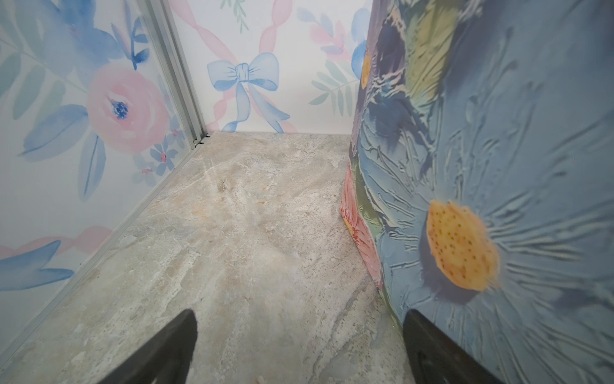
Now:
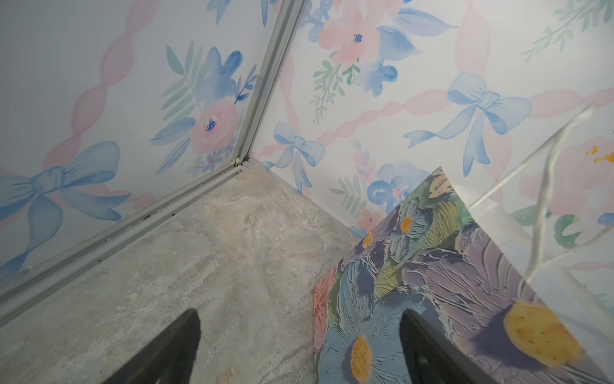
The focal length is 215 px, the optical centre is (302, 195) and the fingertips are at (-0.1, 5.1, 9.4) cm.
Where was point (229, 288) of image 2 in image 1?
[221, 274]
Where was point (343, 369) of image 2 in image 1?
[429, 284]
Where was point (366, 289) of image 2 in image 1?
[398, 123]
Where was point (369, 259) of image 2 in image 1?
[375, 87]
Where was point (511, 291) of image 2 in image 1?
out of view
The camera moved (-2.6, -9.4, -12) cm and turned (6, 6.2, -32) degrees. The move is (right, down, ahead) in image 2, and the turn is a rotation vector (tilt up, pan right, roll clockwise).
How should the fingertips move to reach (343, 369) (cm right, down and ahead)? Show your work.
Same point in image 1: (429, 284)
Lens distortion: small, but non-square pixels can throw off triangulation
Depth by eye ≈ 23.2 cm
Right of the camera ≈ 4.4 cm
Down from the camera ≈ 17.6 cm
From the fingertips = (right, down, depth) − fingertips = (4.4, 17.6, 23.2) − (-0.1, 5.1, 9.4) = (4.5, 12.5, 13.8) cm
If I closed now, would that point be between the fingertips? no
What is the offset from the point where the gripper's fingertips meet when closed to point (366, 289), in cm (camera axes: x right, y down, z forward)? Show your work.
Same point in image 1: (398, 123)
Lens distortion: small, but non-square pixels can throw off triangulation
Depth by eye ≈ 24.5 cm
Right of the camera ≈ 7.3 cm
Down from the camera ≈ 10.0 cm
From the fingertips = (right, down, depth) − fingertips = (7.3, 10.0, 24.5) − (-0.1, 5.1, 9.4) = (7.4, 4.9, 15.1) cm
If I closed now, would that point be between the fingertips? no
